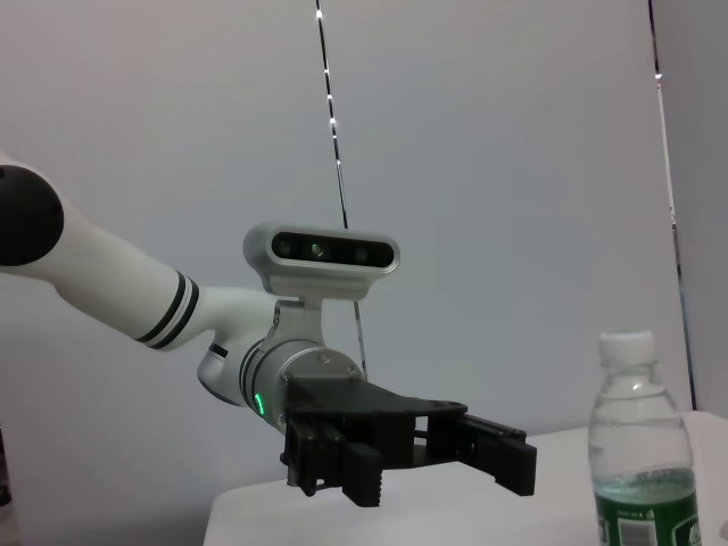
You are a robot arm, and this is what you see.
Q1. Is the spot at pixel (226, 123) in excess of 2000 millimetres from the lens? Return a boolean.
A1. False

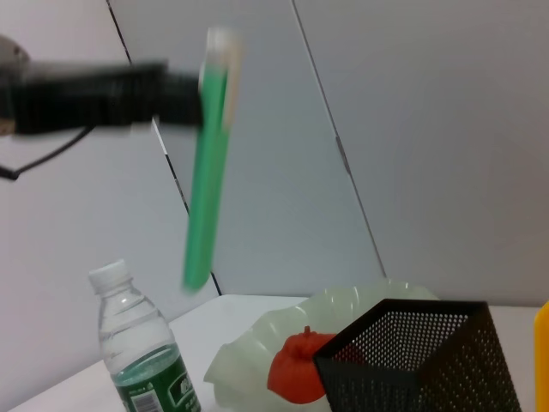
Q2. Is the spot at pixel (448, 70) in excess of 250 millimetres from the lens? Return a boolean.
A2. True

